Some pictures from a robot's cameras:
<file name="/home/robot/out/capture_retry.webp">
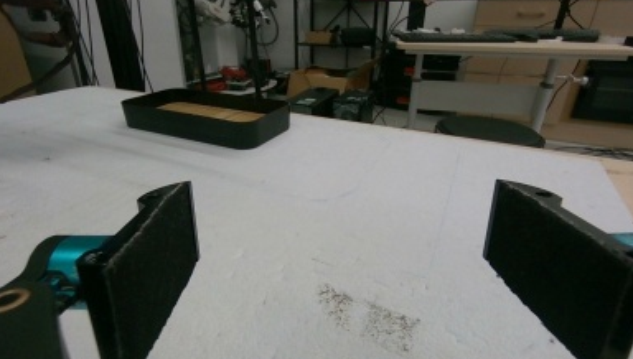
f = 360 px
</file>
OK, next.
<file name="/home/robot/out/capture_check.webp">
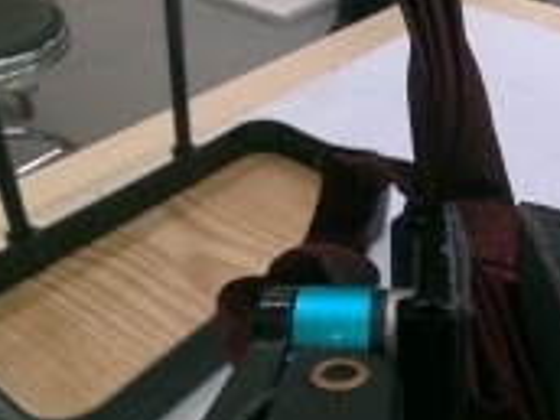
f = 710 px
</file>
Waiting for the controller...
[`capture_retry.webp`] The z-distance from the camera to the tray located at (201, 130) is 383 millimetres.
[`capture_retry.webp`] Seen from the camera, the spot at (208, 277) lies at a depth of 197 millimetres.
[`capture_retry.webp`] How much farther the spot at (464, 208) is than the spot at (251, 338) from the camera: 108 millimetres.
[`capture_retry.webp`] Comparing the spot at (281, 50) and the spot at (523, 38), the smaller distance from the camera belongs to the spot at (523, 38).
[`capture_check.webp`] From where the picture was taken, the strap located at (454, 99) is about 134 millimetres away.
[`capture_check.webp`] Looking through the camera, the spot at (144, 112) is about 1779 millimetres away.
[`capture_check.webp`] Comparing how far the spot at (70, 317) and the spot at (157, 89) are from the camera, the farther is the spot at (157, 89).
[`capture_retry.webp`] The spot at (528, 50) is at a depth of 1252 millimetres.
